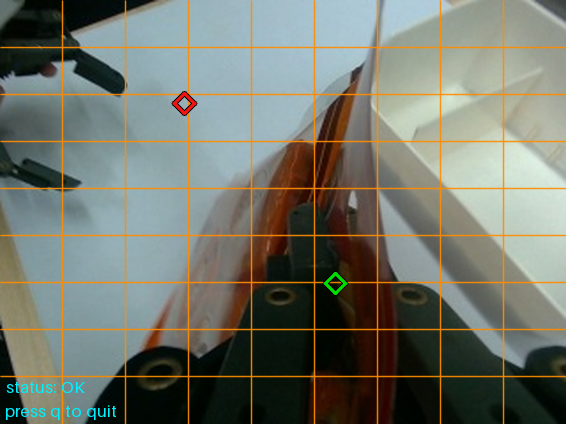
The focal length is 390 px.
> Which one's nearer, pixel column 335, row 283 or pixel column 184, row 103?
pixel column 335, row 283
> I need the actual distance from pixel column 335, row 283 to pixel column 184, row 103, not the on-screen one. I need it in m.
0.331 m
